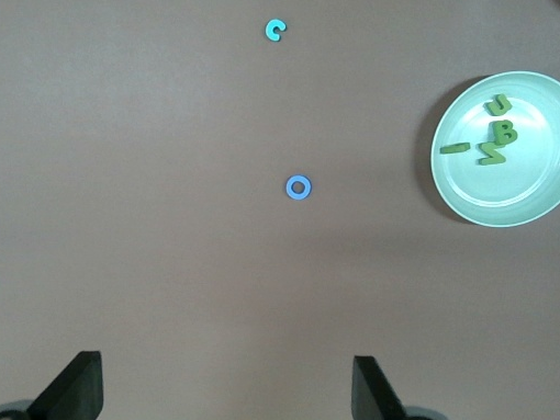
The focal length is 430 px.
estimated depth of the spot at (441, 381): 0.653 metres
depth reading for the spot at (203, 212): 0.589 metres
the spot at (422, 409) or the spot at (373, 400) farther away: the spot at (422, 409)
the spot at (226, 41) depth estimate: 0.544 metres
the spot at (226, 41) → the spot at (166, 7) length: 0.087 metres
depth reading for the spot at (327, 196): 0.590 metres
